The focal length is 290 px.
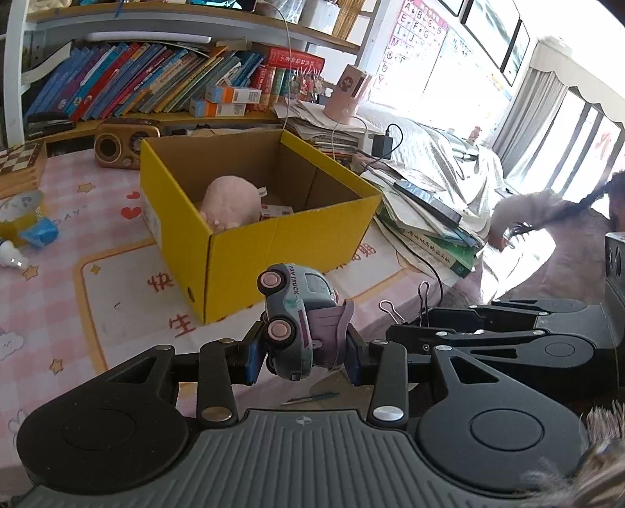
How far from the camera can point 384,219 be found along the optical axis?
519mm

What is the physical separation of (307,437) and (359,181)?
353 mm

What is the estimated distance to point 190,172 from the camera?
0.380 meters

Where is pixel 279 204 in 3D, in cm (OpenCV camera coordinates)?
(-3.7, -9.1, 47.8)

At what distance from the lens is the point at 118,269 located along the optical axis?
294 millimetres

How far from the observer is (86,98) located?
0.455 m

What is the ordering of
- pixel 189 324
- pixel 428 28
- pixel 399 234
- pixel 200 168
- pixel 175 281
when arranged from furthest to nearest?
1. pixel 428 28
2. pixel 399 234
3. pixel 200 168
4. pixel 175 281
5. pixel 189 324

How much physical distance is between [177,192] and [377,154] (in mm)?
623

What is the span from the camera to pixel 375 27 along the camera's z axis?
660mm

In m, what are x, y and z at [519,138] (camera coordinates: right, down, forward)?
(2.619, -1.458, 2.563)

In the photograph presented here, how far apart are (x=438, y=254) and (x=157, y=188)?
0.464 m

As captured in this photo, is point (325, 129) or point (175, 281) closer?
point (175, 281)

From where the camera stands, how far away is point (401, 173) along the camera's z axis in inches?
27.35

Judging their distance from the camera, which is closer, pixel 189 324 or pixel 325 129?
pixel 189 324

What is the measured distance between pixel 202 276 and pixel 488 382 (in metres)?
0.221

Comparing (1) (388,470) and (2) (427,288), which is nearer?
(1) (388,470)

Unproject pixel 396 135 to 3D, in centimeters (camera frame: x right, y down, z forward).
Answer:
(26.7, -35.3, 74.1)

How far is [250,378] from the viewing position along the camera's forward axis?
9.7 cm

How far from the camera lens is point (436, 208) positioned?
537 mm

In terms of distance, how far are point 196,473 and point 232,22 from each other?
0.808 m

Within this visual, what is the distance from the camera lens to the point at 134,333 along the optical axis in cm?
24.6

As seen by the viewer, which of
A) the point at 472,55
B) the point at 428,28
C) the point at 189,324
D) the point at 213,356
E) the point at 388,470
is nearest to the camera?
the point at 388,470

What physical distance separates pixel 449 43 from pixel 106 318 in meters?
2.014
